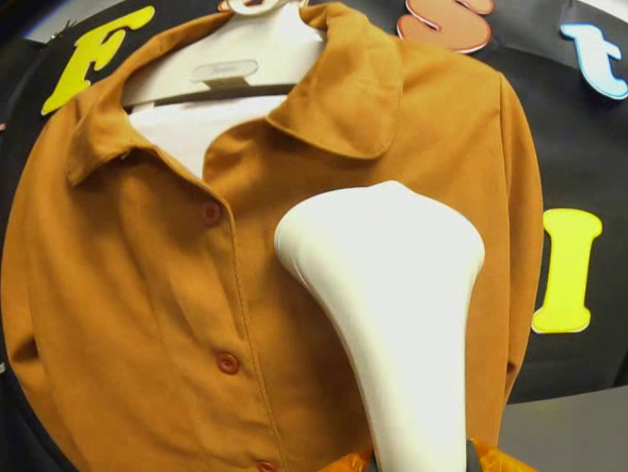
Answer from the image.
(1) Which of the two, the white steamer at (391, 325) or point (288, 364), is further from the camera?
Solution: Point (288, 364) is deeper.
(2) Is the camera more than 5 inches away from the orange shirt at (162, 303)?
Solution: yes
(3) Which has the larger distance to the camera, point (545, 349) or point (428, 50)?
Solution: Point (545, 349) is the farther one.
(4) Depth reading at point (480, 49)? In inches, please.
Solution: Somewhere near 23.2 inches.
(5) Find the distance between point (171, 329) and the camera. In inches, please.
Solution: Depth: 8.0 inches.
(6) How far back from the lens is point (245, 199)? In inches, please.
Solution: About 7.7 inches.
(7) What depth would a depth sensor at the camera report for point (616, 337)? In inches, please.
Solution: Approximately 24.3 inches.
